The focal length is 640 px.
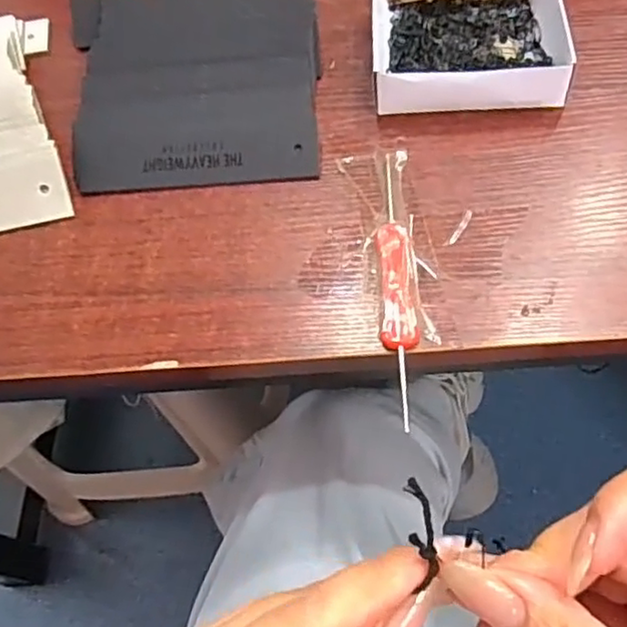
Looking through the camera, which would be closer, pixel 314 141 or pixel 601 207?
pixel 601 207

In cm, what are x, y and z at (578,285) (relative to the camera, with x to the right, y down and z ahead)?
(12.1, -1.3, 28.3)

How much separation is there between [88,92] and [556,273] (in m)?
0.270

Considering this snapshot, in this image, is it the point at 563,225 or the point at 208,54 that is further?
the point at 208,54

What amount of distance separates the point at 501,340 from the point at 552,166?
0.105 m

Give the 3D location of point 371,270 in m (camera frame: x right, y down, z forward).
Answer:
(0.028, -0.020, 0.302)

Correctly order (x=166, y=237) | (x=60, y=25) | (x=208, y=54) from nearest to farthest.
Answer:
1. (x=166, y=237)
2. (x=208, y=54)
3. (x=60, y=25)

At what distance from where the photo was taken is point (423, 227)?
1.023ft

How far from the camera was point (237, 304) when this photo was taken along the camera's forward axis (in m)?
0.304

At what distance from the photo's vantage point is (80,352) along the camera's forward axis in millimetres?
301

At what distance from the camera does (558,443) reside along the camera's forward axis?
968mm

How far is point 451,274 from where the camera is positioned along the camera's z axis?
0.296 meters

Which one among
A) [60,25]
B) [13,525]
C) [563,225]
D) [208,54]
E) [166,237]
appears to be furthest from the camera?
[13,525]

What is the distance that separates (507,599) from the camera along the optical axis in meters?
0.141

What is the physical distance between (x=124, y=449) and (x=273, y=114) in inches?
33.77

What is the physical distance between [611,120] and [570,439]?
746 millimetres

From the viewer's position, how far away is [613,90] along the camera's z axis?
0.343 metres

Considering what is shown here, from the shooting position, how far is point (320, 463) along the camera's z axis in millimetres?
378

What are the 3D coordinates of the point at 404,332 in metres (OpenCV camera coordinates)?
(0.041, 0.009, 0.282)

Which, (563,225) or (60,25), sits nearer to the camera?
(563,225)

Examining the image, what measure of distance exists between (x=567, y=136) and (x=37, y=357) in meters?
0.283

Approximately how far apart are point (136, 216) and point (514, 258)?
19.2 cm

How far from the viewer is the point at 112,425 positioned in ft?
3.562
